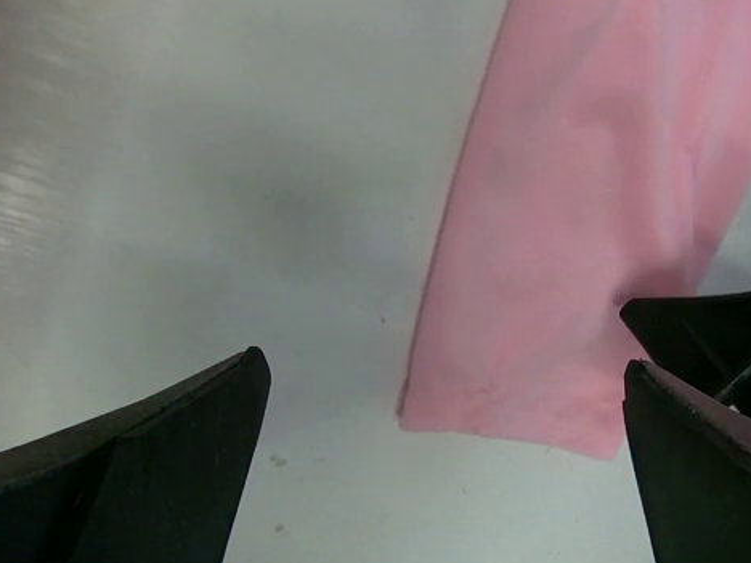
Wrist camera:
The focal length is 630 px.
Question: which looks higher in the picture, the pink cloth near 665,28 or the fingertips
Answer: the pink cloth near 665,28

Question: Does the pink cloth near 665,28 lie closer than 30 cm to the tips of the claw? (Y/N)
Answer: Y

